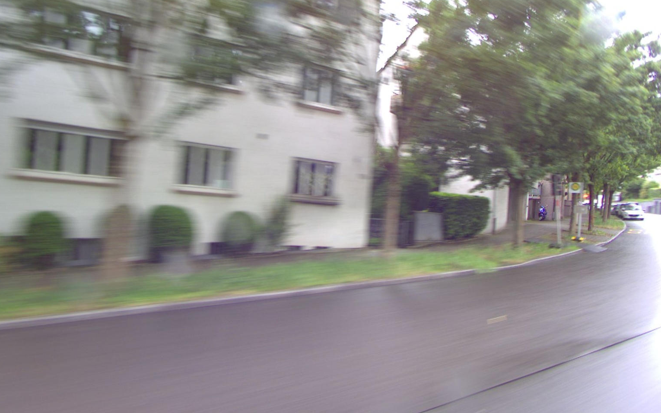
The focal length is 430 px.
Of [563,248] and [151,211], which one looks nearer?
[151,211]

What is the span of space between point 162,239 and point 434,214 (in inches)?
444

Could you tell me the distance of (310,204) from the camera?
13806 mm

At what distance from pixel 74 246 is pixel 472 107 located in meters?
11.0

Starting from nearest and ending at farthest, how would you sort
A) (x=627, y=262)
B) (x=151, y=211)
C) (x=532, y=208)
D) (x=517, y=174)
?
(x=151, y=211) → (x=627, y=262) → (x=517, y=174) → (x=532, y=208)

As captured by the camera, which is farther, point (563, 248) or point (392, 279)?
point (563, 248)

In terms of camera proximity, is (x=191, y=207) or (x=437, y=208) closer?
(x=191, y=207)

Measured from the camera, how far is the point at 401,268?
9.99 m

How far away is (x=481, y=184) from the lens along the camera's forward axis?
63.4 ft

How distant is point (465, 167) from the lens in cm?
1433

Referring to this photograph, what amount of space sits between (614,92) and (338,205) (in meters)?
8.54

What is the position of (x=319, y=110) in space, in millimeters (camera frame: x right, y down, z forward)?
(-385, -3003, 13846)

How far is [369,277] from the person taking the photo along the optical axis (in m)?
9.18

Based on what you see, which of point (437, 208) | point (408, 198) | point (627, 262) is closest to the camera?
point (627, 262)

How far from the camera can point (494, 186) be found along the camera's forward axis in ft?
71.5

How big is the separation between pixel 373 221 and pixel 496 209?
10.2 meters

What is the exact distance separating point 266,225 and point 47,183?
585 centimetres

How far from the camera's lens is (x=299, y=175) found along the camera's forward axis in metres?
15.8

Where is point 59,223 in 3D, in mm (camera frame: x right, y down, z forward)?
(-6190, 362, 9311)

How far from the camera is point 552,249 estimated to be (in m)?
15.3

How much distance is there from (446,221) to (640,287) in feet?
30.9

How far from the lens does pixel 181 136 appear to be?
37.9ft

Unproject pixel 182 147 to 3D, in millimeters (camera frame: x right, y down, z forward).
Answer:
(-5530, -2097, 15528)
